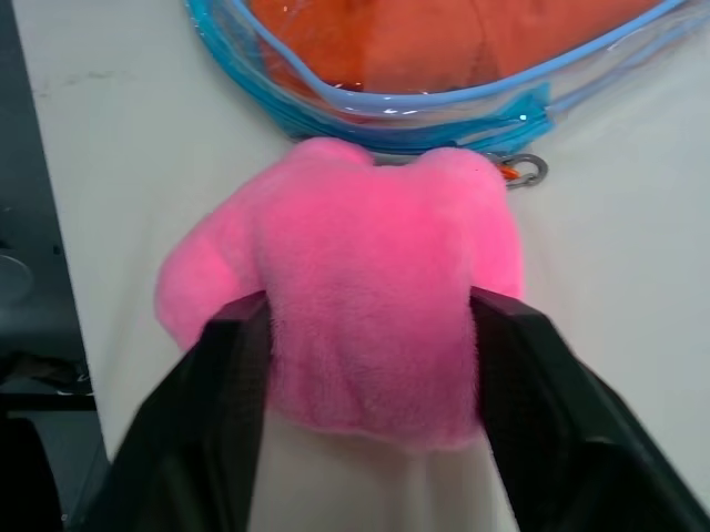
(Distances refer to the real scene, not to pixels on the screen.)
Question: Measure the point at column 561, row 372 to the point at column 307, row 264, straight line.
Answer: ~4.8 centimetres.

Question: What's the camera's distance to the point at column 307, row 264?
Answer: ~8.7 centimetres.

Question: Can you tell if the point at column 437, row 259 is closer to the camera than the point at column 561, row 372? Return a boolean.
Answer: False

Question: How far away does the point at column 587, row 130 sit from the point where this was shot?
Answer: ~15.4 centimetres.

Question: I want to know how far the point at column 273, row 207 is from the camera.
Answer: ~9.1 centimetres.

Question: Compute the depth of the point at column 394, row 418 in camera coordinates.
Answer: ~8.5 centimetres.

